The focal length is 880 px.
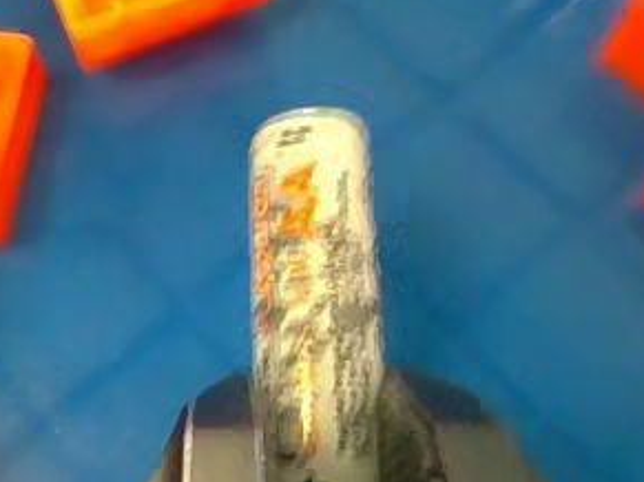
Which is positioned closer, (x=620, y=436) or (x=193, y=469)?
(x=193, y=469)

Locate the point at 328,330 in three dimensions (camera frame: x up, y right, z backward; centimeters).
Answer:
(-1.0, 0.1, -9.9)

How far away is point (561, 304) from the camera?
0.130 m

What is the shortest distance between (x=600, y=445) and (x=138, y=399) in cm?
6.3

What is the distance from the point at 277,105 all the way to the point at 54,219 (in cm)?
3.9

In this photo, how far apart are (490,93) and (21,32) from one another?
0.076 meters

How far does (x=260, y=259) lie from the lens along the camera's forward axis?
0.350ft

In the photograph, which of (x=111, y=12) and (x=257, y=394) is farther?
(x=111, y=12)

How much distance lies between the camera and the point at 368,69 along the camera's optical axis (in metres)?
0.144

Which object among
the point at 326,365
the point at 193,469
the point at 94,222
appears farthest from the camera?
the point at 94,222

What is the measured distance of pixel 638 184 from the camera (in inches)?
5.44

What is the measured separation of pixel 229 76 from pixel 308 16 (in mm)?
17

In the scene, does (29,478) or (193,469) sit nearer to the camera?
(193,469)

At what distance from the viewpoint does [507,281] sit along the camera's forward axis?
0.428 feet

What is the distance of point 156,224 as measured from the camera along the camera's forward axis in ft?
0.425

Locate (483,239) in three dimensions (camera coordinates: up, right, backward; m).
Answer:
(0.000, 0.023, -0.133)

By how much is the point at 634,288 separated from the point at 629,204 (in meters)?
0.013

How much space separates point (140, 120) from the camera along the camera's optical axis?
136 millimetres

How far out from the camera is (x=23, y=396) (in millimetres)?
117

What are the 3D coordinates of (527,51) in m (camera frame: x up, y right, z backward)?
(0.029, 0.032, -0.147)

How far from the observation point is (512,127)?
0.463 ft

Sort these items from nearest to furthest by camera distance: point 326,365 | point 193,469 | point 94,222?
point 193,469
point 326,365
point 94,222

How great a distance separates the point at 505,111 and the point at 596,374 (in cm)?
4.3
